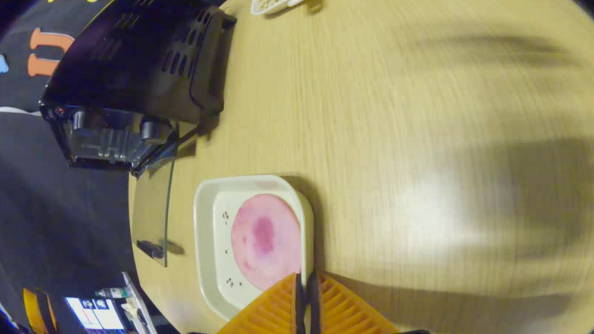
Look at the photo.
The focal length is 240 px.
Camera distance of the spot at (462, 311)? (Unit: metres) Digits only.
0.075
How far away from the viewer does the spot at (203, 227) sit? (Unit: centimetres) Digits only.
21.8
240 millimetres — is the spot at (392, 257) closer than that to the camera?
yep
